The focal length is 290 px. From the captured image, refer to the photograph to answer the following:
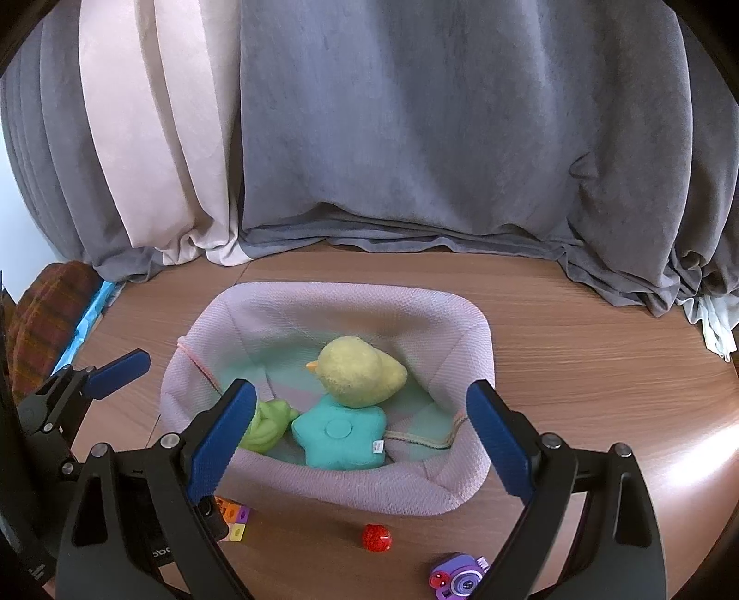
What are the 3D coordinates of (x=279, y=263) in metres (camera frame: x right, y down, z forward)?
(-0.137, -0.061, 0.458)

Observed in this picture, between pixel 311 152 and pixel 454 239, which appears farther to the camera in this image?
pixel 454 239

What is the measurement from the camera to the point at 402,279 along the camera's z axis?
0.393 meters

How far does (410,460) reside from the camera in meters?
0.197

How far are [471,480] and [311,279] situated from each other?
13.83 inches

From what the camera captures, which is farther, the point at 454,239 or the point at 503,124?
the point at 454,239

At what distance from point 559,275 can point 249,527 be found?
1.644 ft

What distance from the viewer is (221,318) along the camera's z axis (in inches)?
9.00

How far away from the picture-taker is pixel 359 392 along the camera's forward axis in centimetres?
18.6

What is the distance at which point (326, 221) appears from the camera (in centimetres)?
44.8

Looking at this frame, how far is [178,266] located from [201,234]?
0.319 feet

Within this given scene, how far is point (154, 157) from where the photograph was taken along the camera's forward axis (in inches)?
11.78

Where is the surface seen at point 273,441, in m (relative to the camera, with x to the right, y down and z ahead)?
(-0.067, 0.108, 0.189)

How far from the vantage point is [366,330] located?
0.235m

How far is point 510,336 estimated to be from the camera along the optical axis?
0.297m

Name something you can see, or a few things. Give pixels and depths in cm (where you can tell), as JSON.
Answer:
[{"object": "red berry", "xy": [377, 538], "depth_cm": 15.2}, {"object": "lilac knitted basket", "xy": [370, 489], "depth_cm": 12.0}, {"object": "green soft toy", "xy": [264, 424], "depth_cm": 18.5}, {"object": "teal star plush", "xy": [339, 435], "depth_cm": 19.9}, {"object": "yellow chick plush", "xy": [360, 370], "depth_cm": 17.7}, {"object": "plaid cushion", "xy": [41, 323]}]

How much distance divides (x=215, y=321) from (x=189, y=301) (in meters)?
0.262
